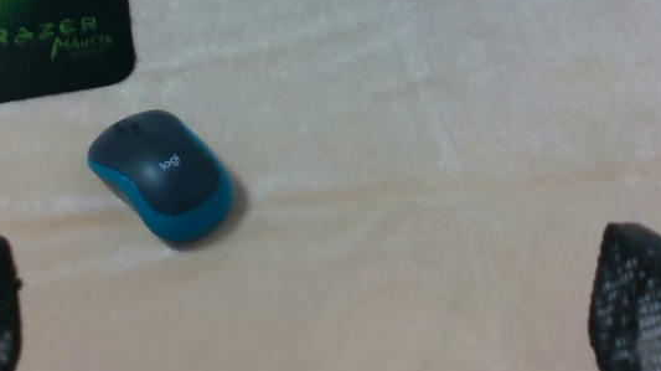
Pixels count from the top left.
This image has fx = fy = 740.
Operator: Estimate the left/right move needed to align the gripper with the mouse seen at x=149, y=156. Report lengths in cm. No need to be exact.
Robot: left by 7 cm
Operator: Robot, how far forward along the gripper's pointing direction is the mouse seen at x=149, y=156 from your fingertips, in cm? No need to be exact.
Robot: 26 cm
